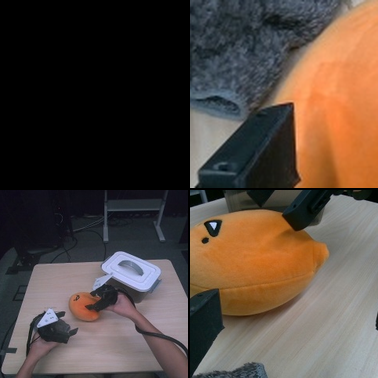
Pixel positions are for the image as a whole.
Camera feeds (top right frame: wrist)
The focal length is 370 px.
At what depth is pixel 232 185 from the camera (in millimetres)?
67

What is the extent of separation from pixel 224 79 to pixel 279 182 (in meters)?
0.156

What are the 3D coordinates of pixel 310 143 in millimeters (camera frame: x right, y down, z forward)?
(7, 14, 101)

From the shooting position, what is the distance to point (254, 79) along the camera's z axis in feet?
0.776

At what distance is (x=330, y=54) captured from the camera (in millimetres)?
119

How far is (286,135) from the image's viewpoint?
3.52 inches

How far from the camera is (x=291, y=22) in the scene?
0.252 m

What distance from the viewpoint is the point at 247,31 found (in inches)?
9.90

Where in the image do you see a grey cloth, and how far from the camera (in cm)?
(205, 25), 25.0 cm

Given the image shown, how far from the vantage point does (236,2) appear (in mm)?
259

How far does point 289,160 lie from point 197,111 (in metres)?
0.167

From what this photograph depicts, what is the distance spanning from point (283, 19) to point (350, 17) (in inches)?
4.76

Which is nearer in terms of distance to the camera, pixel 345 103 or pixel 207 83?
pixel 345 103

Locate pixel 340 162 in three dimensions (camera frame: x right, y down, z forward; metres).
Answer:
(0.014, 0.017, 0.093)

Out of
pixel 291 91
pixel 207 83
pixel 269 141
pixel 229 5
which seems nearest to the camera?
pixel 269 141

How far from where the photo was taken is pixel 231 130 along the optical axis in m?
0.237

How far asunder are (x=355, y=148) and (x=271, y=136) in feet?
0.076
